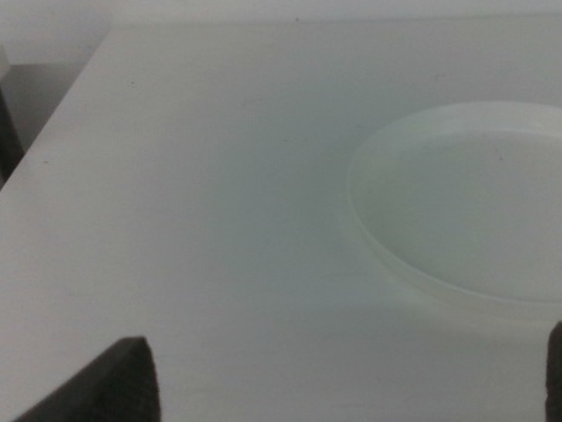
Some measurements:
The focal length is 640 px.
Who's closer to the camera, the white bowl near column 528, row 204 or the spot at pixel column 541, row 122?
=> the white bowl near column 528, row 204
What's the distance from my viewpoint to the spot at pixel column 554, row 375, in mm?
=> 111 millimeters
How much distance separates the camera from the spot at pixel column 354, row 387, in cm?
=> 27.2 centimeters
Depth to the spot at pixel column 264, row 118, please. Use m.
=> 0.468 meters
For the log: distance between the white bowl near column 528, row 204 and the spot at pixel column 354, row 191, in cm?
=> 10.1 centimeters
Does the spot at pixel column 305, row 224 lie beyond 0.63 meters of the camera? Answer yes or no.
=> no
